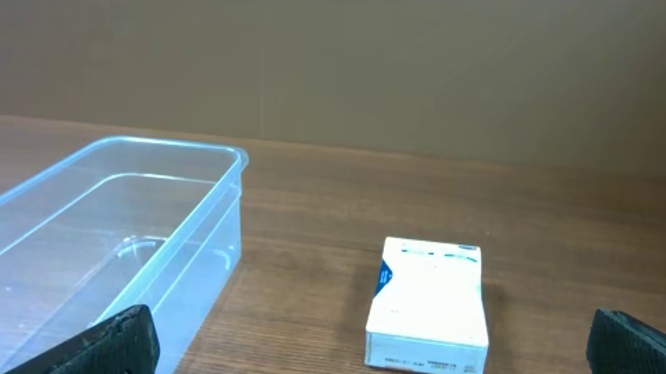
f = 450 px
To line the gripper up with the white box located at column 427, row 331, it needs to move 27mm to the right.
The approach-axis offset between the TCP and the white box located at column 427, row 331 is 151mm.
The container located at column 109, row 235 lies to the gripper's left.
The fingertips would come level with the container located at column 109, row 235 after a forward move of 251mm.
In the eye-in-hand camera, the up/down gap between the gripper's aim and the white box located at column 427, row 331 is 151mm down.
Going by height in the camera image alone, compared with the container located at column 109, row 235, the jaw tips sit lower.
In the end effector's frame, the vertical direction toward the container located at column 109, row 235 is down.
